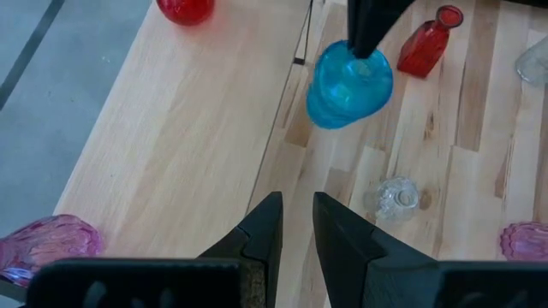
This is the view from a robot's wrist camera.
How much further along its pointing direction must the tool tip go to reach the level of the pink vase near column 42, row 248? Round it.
Around 3 inches.
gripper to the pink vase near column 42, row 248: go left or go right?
Left.
